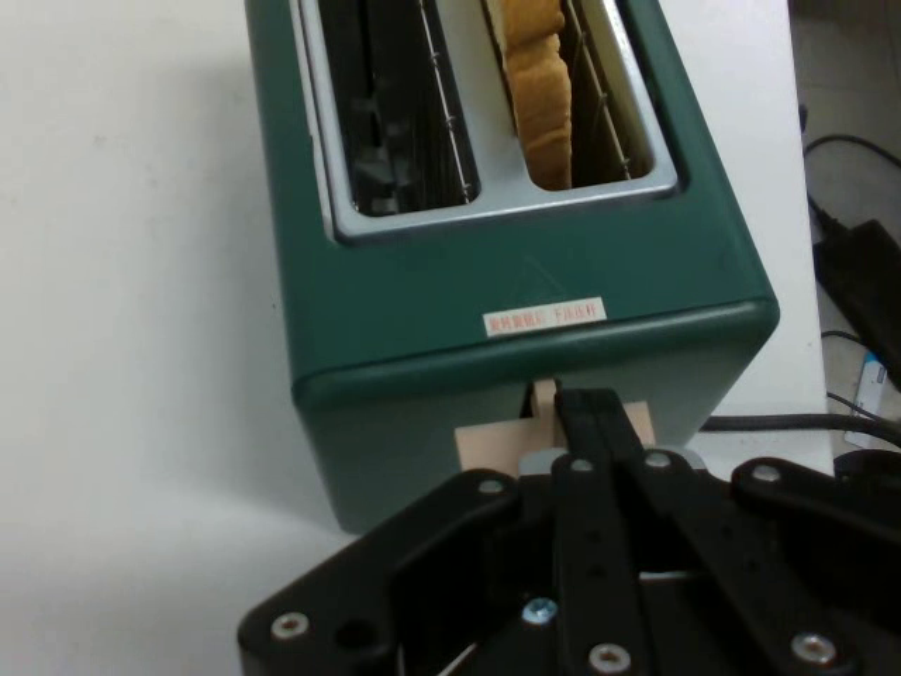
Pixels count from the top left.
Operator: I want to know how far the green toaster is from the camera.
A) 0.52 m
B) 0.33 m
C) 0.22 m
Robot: C
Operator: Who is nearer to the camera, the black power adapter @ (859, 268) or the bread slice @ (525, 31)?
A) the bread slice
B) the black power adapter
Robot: A
